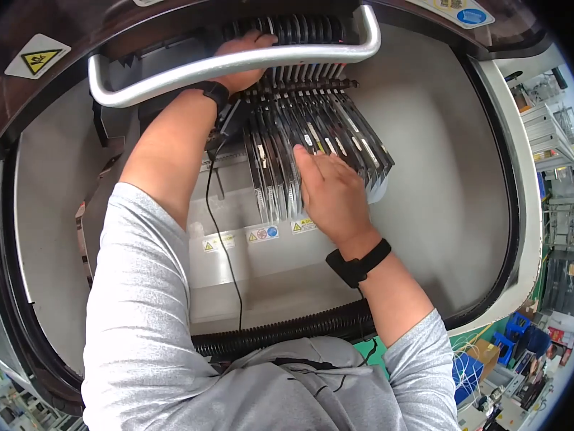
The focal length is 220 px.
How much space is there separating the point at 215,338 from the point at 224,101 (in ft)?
1.58

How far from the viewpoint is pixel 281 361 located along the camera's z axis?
33.0 centimetres

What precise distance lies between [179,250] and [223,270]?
18.70 inches

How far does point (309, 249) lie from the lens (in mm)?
604

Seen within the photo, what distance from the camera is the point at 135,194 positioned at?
0.558 feet

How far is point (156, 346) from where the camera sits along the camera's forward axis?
13.2 cm

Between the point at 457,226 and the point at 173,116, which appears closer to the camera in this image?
the point at 173,116

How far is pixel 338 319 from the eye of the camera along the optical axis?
1.517ft

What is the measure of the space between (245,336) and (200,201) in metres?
0.40

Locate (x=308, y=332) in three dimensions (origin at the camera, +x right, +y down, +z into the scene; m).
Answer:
(0.052, 0.260, 0.444)

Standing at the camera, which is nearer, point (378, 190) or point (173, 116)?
point (173, 116)

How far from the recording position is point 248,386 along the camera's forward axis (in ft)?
0.65

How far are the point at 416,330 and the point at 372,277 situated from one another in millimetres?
106

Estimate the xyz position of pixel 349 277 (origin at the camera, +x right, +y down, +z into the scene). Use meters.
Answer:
(0.100, 0.095, 0.328)

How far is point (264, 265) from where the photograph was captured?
611mm

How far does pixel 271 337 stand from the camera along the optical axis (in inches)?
17.22

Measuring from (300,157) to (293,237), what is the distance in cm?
36.1

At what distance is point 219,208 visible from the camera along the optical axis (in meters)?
0.63

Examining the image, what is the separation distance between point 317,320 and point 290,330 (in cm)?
6.7

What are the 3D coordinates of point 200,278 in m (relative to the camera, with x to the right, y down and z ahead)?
(-0.269, 0.197, 0.632)
